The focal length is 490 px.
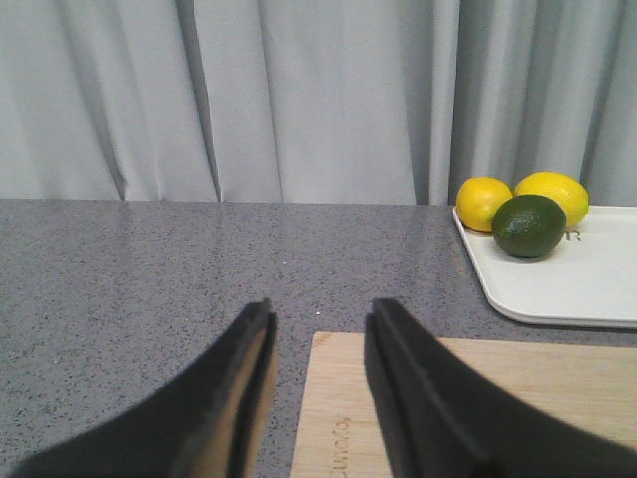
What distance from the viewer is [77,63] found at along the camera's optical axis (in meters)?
0.64

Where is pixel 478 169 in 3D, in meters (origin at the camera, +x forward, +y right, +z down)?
(0.685, 0.222, -0.066)

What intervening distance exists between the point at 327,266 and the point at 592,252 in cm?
29.1

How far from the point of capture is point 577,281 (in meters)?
0.48

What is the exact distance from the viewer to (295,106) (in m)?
0.65

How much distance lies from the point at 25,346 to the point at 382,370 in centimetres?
39.5

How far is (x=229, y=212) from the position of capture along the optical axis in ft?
2.19

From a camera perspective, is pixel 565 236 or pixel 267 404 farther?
pixel 565 236

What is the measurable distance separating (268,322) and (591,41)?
64.4 cm

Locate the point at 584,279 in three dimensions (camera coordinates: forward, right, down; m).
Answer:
(0.484, 0.261, 0.061)

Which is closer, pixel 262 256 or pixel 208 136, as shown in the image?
pixel 262 256

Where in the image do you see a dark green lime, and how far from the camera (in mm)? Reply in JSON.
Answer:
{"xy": [528, 225], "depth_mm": 494}

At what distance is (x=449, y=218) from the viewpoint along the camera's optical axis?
643 millimetres

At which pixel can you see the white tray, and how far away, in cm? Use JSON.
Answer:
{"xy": [577, 280], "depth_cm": 48.2}

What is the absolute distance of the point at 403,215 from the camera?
65.6 centimetres

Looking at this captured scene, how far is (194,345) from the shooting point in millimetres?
399

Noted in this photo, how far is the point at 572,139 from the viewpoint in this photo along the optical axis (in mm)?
648

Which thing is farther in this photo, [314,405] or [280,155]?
[280,155]

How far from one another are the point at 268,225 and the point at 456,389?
558mm
